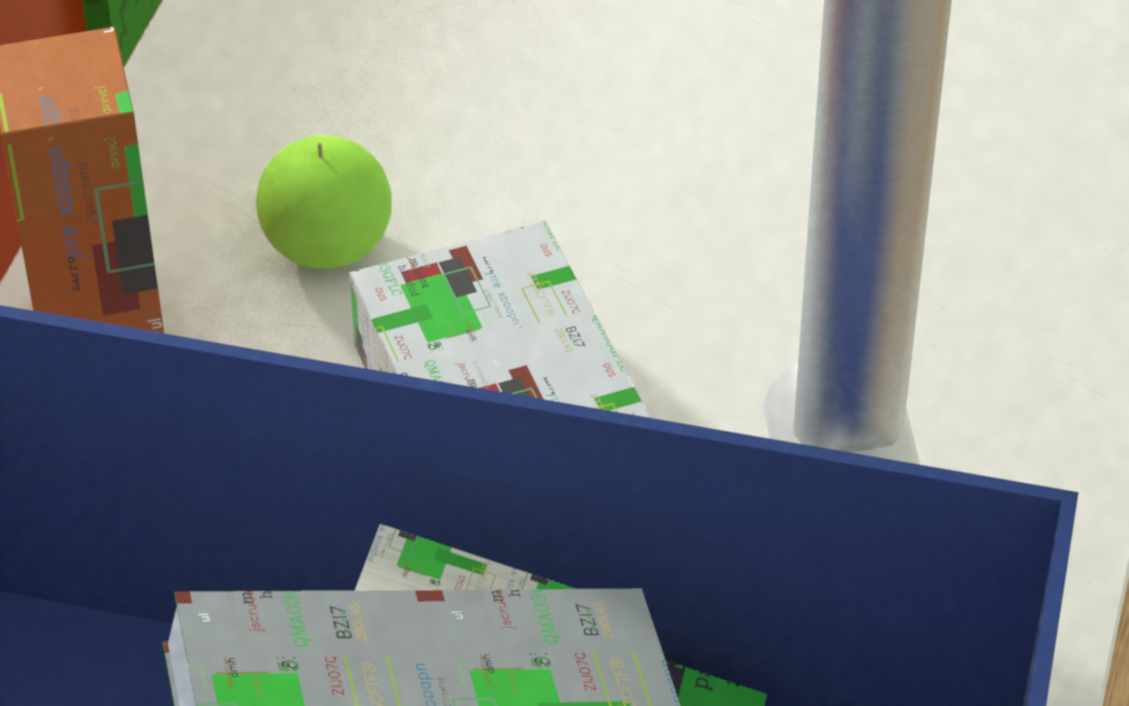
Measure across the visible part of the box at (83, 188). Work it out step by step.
Actual size: about 6.8 cm
Edges: (13, 199), (142, 179)
Size in the image = sqrt((142 - 13)^2 + (199 - 179)^2) = 131 px
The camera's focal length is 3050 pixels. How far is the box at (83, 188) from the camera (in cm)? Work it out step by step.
Distance from the camera = focal length * actual size / size in the image = 3050 * 6.8 / 131 = 158.3 cm
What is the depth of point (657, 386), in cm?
170.7
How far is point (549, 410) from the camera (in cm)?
139.8
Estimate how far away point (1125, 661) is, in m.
2.70
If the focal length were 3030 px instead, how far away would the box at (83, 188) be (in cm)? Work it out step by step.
Distance from the camera = focal length * actual size / size in the image = 3030 * 6.8 / 131 = 157.3 cm
